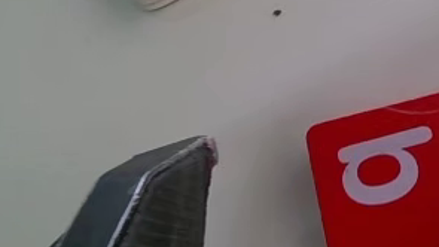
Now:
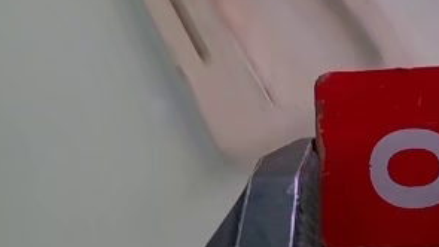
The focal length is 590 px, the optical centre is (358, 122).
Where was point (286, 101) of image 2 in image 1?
out of view
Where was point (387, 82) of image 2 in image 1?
moved
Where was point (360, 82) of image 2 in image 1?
moved
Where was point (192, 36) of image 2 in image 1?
out of view
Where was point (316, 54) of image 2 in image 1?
out of view
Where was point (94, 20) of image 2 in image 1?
out of view
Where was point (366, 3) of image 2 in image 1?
out of view
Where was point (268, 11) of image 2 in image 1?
out of view
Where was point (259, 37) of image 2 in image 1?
out of view
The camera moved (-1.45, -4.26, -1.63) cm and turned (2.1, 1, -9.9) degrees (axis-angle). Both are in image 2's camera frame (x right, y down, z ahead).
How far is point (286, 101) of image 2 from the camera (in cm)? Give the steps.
In image 1: out of view, so can't triangulate
Depth ~ 16.6 cm
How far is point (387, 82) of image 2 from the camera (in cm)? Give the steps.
In image 1: it moved, so can't triangulate
Depth ~ 10.2 cm
